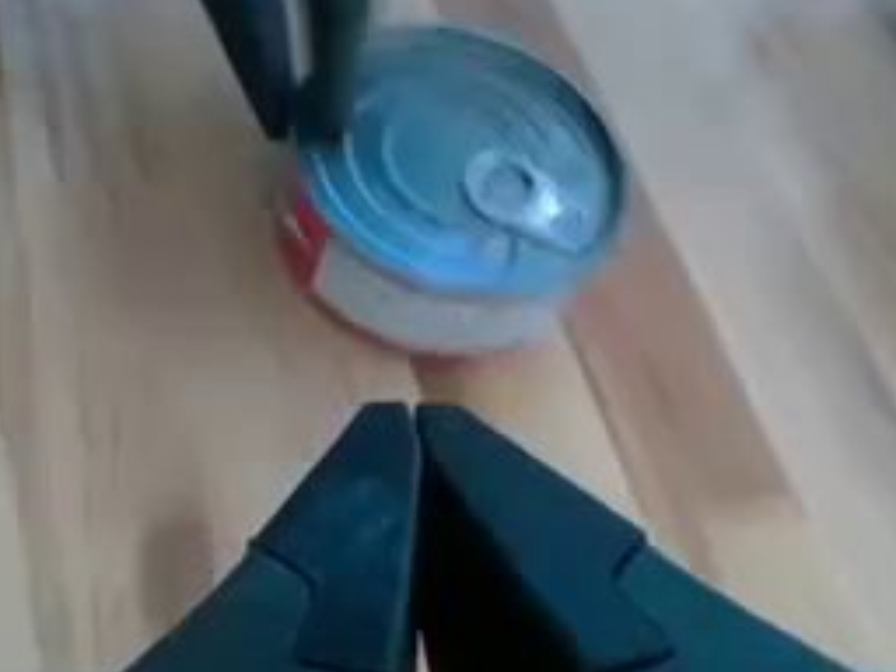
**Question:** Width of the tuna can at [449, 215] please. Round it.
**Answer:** 0.07 m

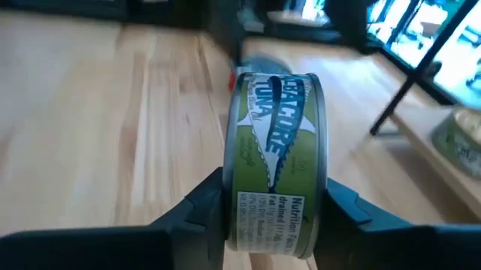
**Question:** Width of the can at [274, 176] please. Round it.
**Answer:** 0.03 m

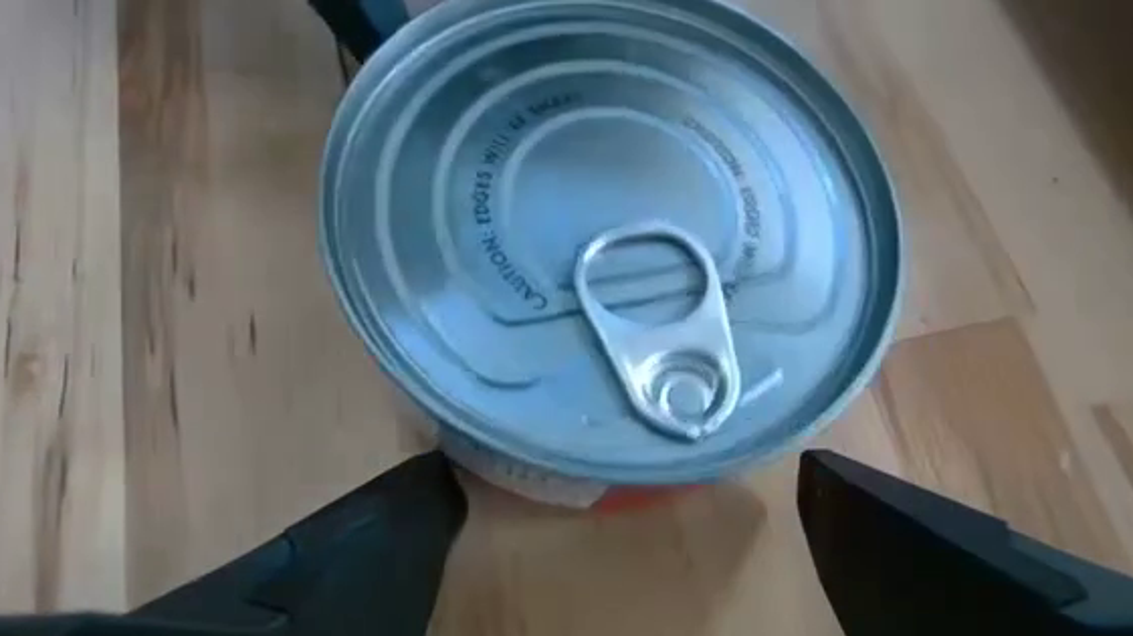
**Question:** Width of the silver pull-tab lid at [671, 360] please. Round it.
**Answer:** 0.02 m

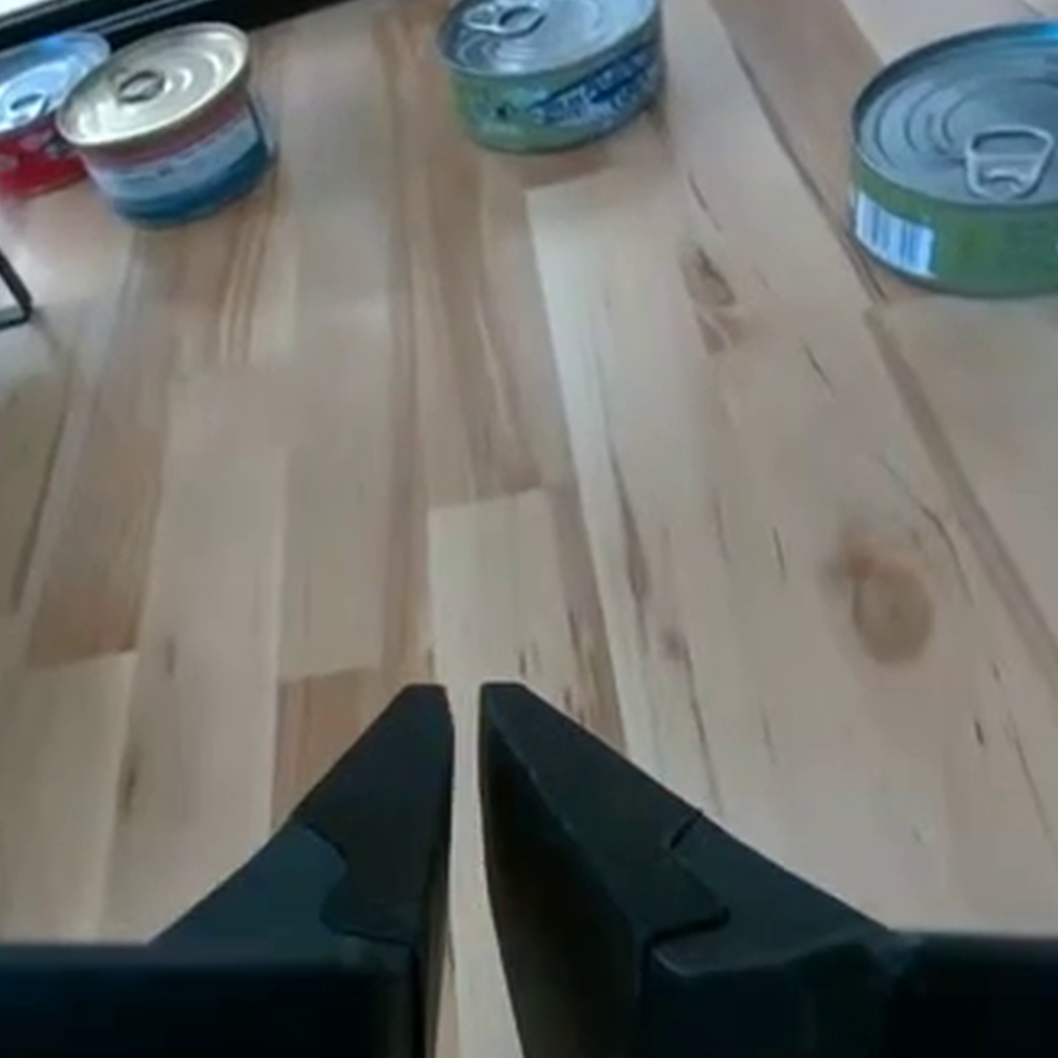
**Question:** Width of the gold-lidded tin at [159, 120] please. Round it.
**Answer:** 0.07 m

